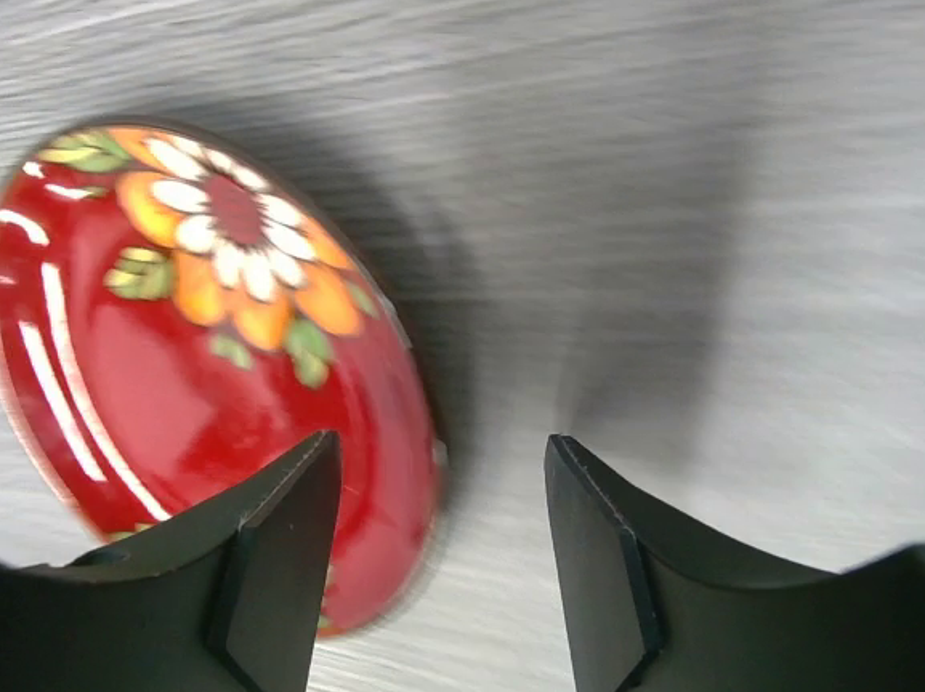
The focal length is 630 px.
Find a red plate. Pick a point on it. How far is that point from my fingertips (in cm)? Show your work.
Where the fingertips would meet: pixel (439, 446), depth: about 14.9 cm
Red plate: pixel (180, 322), depth: about 17.6 cm
Forward = object depth - fingertip depth = 17.6 - 14.9 = 2.7 cm
Right of the fingertips: about -7.4 cm
Down from the fingertips: about -3.2 cm
Distance = sqrt(forward^2 + right^2 + down^2) = sqrt(2.7^2 + (-7.4)^2 + (-3.2)^2) = 8.5 cm
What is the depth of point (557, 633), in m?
0.181
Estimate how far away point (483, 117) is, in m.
0.130
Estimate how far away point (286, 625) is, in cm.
10.2
